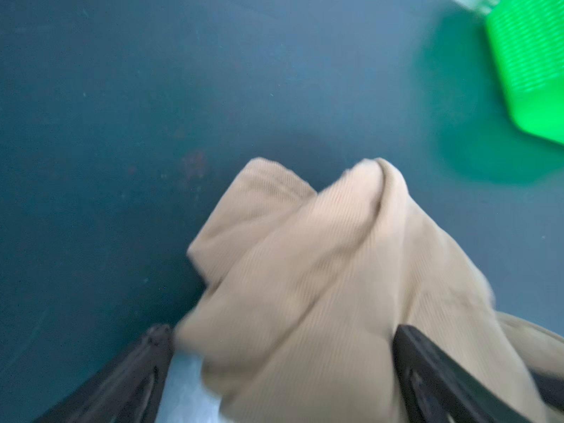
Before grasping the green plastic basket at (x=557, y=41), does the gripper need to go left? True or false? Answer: False
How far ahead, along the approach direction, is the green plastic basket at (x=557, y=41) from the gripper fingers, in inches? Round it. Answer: 10 in
